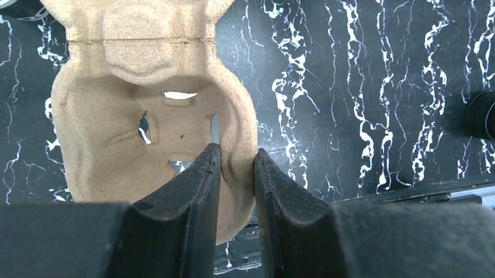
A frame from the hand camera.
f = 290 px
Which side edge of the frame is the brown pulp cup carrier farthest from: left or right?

right

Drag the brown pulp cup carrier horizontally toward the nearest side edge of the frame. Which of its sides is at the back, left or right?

right

